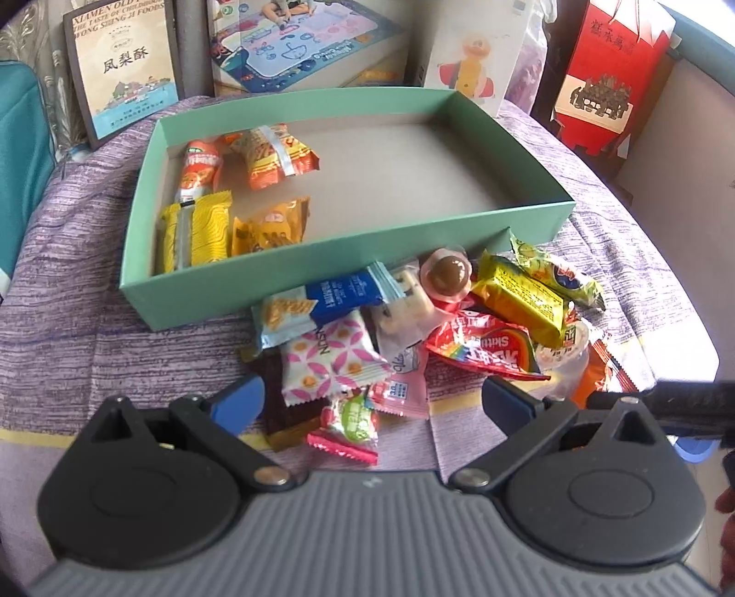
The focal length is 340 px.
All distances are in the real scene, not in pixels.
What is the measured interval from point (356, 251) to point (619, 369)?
23.3 cm

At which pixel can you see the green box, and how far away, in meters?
(275, 289), 0.228 meters

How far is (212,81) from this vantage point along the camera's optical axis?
416 millimetres

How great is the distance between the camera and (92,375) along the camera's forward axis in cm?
18.6

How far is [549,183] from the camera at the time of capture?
30.0 cm

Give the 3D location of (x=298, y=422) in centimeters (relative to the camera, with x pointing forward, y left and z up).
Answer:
(19.0, 4.3, -7.6)

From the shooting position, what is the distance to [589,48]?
1.962 feet

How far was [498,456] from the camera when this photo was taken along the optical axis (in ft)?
0.219

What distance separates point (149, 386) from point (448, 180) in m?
0.339

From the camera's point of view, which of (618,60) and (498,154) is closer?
(498,154)

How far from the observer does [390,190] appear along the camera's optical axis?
0.326m

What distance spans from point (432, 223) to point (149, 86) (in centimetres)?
46.7

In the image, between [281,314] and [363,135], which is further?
[363,135]

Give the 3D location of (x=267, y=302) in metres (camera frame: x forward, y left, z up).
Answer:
(0.220, 0.069, -0.005)

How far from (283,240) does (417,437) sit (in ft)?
0.534

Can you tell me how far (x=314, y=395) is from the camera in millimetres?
183

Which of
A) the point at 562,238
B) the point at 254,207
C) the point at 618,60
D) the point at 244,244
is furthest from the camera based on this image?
the point at 618,60

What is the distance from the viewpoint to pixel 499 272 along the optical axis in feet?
0.817
